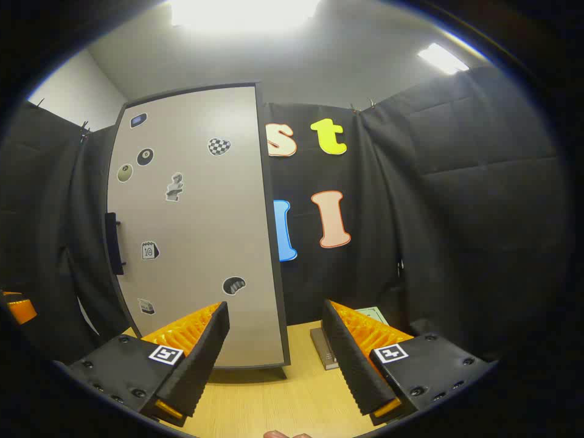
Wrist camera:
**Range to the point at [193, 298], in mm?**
331 mm

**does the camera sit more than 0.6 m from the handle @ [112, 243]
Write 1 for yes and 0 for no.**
0

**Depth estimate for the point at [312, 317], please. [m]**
0.999 m

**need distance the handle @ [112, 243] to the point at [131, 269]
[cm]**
8.1 cm

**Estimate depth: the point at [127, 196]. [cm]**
30.1 cm

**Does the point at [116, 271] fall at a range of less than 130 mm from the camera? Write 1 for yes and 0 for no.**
0

